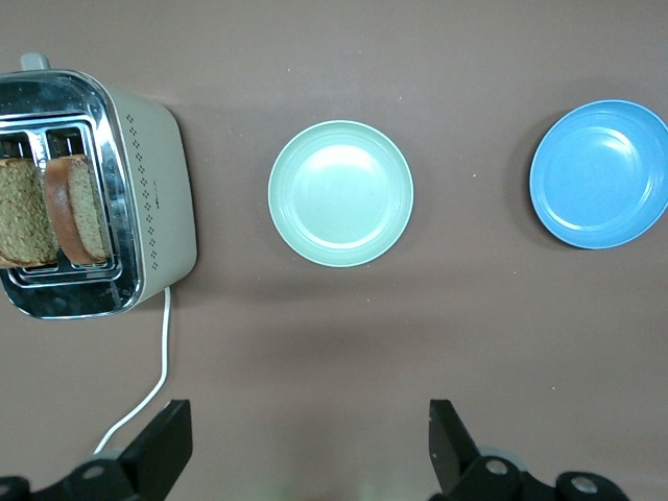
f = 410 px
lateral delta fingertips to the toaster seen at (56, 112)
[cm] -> Left by 26.1 cm.
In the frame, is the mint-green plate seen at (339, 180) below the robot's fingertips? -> No.
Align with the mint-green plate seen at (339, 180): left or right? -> Right.
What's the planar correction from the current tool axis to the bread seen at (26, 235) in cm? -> Left by 30.1 cm / up by 6.1 cm.
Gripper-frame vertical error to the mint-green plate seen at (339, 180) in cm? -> Up by 13.1 cm.
